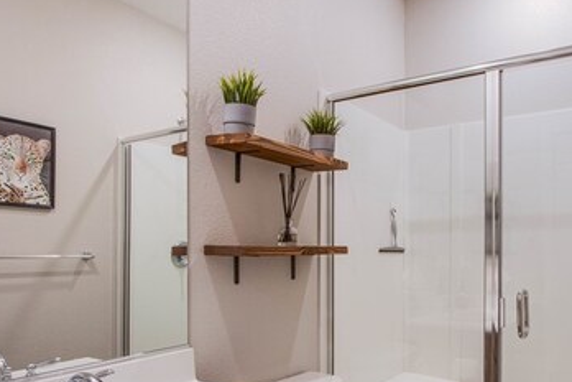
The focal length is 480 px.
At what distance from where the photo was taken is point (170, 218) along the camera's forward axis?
1.48m

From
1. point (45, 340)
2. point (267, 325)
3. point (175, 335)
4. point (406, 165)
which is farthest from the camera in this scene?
point (406, 165)

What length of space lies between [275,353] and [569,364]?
1438mm

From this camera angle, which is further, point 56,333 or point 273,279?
point 273,279

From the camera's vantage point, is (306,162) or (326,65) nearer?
(306,162)

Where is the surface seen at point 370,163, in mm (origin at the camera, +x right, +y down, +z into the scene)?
(439, -129, 2432)

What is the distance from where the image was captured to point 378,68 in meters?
2.67

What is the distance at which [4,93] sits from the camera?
119 centimetres

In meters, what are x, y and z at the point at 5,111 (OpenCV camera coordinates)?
(-0.60, -0.16, 1.18)

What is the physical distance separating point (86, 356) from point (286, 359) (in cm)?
83

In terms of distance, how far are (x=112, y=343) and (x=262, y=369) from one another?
62cm

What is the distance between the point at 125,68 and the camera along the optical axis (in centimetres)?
143

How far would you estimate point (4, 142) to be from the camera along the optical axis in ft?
3.83

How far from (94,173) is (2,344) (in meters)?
0.45

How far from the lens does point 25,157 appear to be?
3.94 feet

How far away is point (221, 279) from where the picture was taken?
161 cm

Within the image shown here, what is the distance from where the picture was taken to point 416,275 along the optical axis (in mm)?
2490

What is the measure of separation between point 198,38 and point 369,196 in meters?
1.15

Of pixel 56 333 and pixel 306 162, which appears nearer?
pixel 56 333

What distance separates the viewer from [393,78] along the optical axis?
2.83 m

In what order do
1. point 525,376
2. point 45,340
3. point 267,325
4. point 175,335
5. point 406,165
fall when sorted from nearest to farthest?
point 45,340
point 175,335
point 267,325
point 525,376
point 406,165

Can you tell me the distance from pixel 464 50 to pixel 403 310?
4.93 ft

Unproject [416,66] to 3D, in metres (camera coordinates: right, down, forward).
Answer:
(0.80, -0.74, 2.94)
